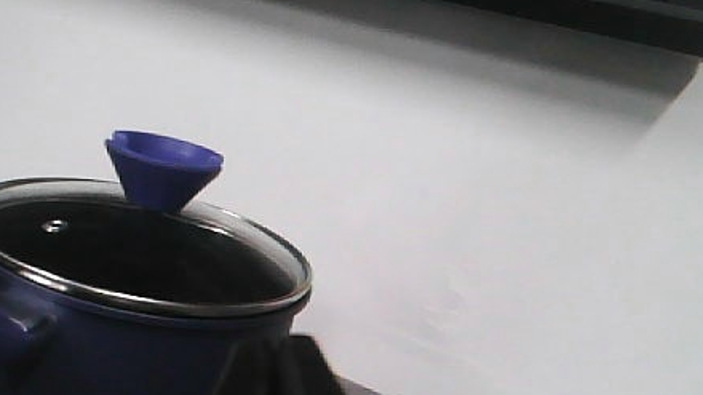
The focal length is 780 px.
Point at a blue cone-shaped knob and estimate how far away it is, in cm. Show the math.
Position in the image: (165, 165)
Endpoints: (110, 160), (206, 184)
Apparent size = sqrt((206 - 110)^2 + (184 - 160)^2) = 99 px
Real size: about 5.0 cm
Distance = focal length * real size / apparent size = 780 * 5.0 / 99 = 39.4 cm
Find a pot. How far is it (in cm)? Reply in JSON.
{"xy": [109, 346], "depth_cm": 32.2}
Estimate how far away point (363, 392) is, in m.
0.63
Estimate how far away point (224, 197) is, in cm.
68.8
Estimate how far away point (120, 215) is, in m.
0.41
